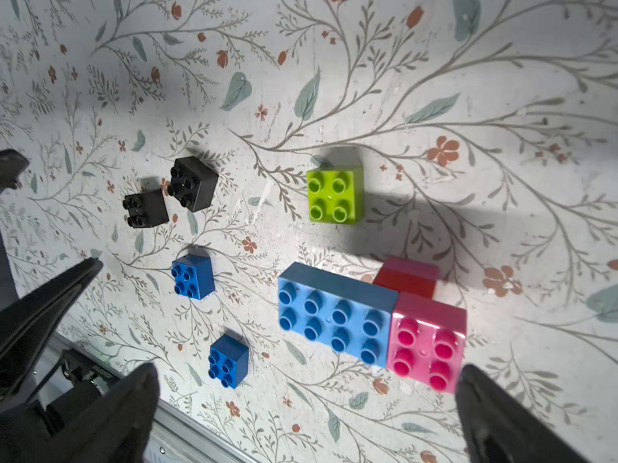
What's the distance between the gripper's fingertips and the lime green square lego brick seen at column 336, row 184 in cm? Round it. 11 cm
Would the gripper still be short of the pink brick seen at column 429, row 324 after advancing 5 cm in the direction it points? Answer yes or no. no
pointing line of jaws within 3 cm of the pink brick seen at column 429, row 324
Answer yes or no. no
